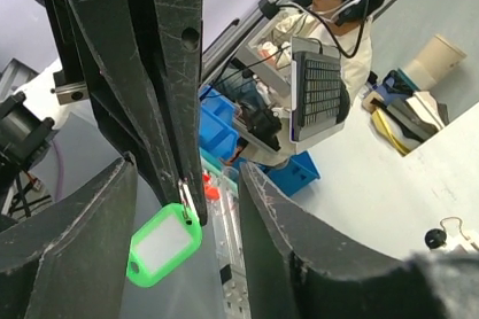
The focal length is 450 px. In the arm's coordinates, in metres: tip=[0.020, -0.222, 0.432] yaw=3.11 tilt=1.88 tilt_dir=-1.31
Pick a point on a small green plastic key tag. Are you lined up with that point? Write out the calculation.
Small green plastic key tag: at (170, 238)
Where the gripper would land if lowered straight down: below the image
Error right in the image ≈ 0.024 m
Error up in the image ≈ 0.017 m
Image right, in the arm's axes = (cos(yaw), sin(yaw)) = (cos(3.11), sin(3.11)) = (-1.000, 0.032)
Image up, in the arm's axes = (-sin(yaw), cos(yaw)) = (-0.032, -1.000)
Move = error right × image right + error up × image up = 0.024 × (-1.000, 0.032) + 0.017 × (-0.032, -1.000) = (-0.025, -0.016) m
Goal = tip + move = (0.020, -0.222) + (-0.025, -0.016) = (-0.005, -0.238) m
Distance to move = √((-0.025)² + (-0.016)²) = 0.030 m
Lined up (within 0.02 m)? 0.030 ≥ 0.02, so no
